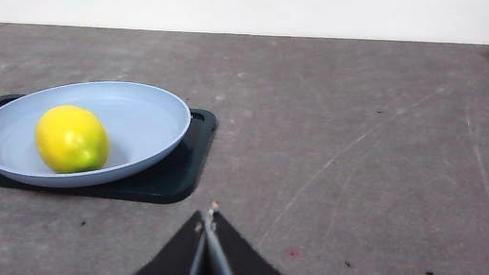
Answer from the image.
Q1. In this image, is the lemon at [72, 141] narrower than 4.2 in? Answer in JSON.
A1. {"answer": true}

